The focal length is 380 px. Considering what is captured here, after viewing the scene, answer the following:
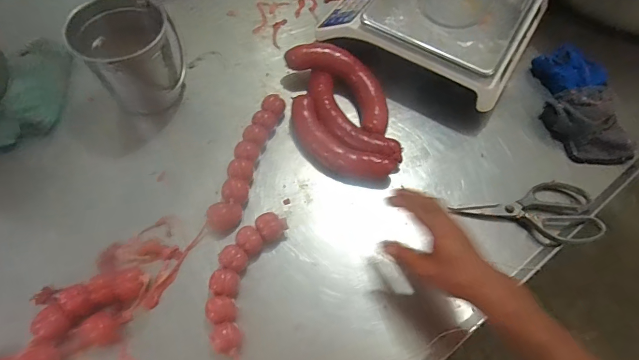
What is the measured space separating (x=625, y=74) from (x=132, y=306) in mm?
970

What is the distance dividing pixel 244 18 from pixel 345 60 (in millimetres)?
241

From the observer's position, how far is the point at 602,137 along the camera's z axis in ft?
1.94

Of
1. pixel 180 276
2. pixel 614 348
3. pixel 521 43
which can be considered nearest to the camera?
pixel 180 276

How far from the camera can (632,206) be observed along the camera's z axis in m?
1.43

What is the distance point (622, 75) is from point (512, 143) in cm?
36.7

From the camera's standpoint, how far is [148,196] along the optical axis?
22.50 inches

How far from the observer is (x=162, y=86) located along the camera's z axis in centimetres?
58.9

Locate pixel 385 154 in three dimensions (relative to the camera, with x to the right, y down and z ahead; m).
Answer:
(0.098, -0.038, 0.561)

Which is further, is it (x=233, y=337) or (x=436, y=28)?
(x=436, y=28)

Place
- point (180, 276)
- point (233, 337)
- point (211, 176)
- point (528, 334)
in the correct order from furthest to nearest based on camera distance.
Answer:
point (211, 176) > point (180, 276) > point (233, 337) > point (528, 334)

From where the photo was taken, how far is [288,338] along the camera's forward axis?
0.47m

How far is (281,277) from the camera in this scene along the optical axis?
1.667 ft

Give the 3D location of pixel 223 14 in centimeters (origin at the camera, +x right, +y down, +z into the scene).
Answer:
(-18.4, -31.5, 73.2)

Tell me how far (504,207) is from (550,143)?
0.17 m

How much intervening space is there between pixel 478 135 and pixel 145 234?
532 millimetres

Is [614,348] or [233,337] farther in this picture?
[614,348]

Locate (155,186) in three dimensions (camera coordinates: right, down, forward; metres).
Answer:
(-0.247, 0.010, 0.580)

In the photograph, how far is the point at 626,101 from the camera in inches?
30.46

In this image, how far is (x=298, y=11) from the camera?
746 mm

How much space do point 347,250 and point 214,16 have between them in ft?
1.68

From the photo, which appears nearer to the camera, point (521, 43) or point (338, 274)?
point (338, 274)

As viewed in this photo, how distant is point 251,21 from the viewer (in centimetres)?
72.9
